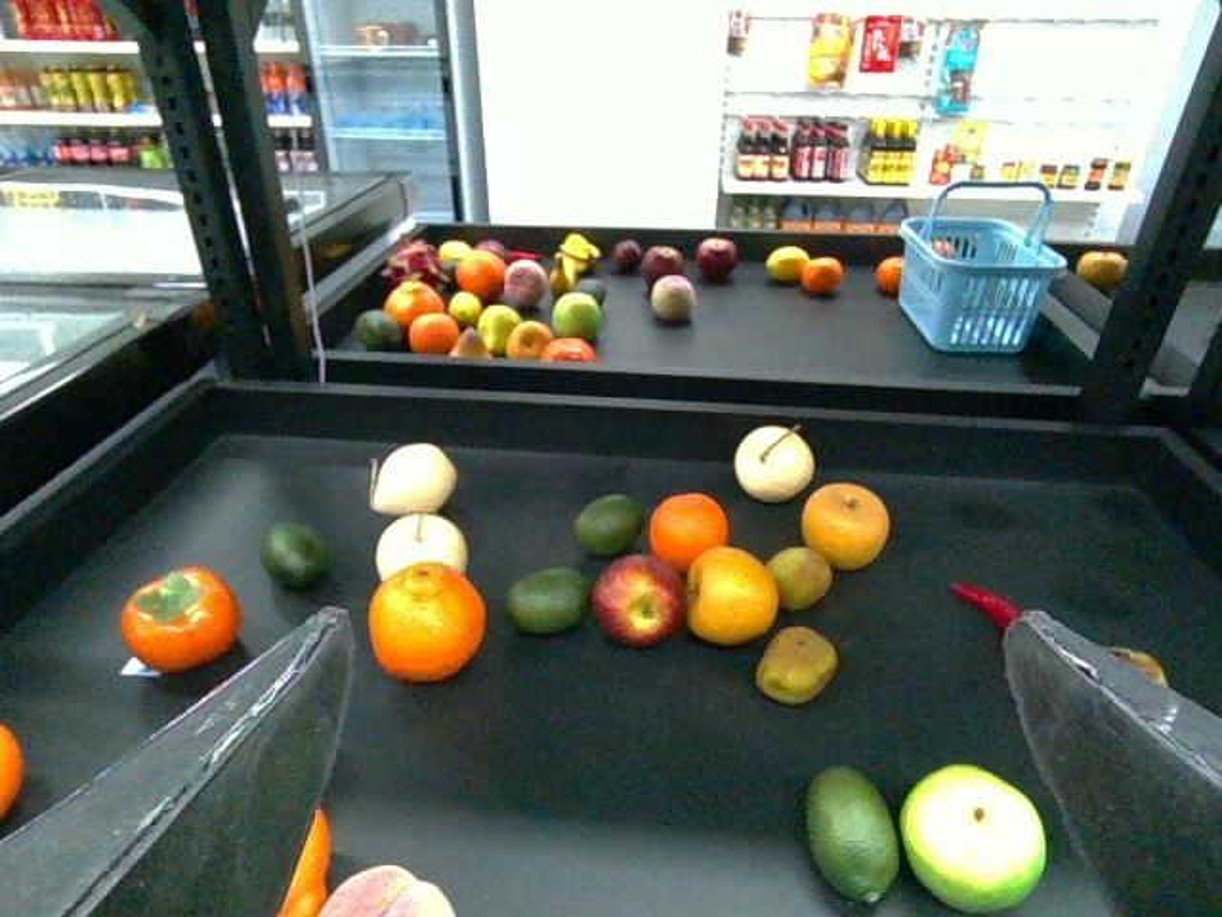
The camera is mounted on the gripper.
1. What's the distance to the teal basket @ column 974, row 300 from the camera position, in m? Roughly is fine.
Somewhere near 1.31 m.
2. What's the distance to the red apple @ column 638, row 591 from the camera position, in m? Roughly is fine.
Somewhere near 0.66 m.
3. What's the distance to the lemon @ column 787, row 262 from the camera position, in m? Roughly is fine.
Somewhere near 1.70 m.
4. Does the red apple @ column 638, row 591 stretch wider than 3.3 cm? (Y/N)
Y.
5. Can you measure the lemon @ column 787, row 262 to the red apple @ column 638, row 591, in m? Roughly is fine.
About 1.23 m apart.
